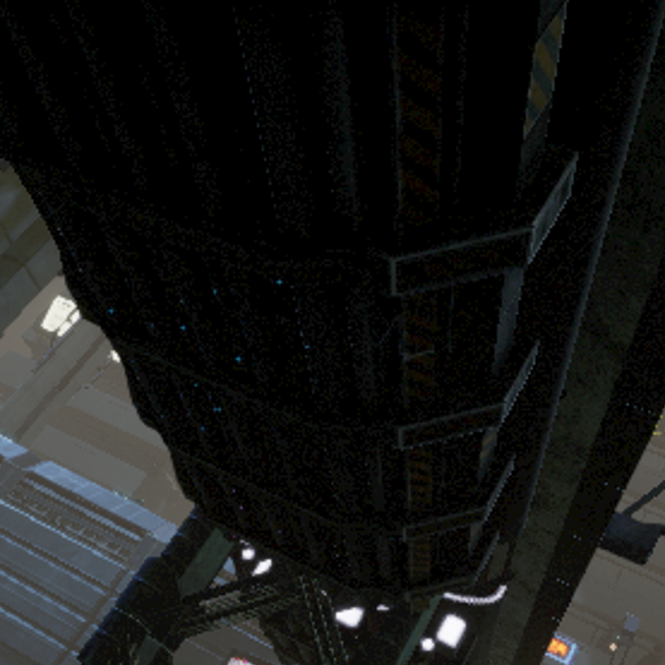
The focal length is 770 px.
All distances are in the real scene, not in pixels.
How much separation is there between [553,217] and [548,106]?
0.51m

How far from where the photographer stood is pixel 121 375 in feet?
141

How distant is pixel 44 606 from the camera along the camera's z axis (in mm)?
21995

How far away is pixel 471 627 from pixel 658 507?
26.5m

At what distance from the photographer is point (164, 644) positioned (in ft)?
27.7

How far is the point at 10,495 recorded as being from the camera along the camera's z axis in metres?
25.2

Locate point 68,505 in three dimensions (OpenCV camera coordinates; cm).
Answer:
(-858, 579, 2477)

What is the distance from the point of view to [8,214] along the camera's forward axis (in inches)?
551

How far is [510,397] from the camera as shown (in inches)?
180

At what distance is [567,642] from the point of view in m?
28.6

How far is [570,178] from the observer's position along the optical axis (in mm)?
3801

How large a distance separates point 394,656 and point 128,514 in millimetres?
18832

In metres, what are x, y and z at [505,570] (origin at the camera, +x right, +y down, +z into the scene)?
(2.27, 3.13, 9.54)

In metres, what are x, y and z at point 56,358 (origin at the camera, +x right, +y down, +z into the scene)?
(-11.07, 1.39, 31.92)

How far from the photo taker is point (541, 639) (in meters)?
10.6
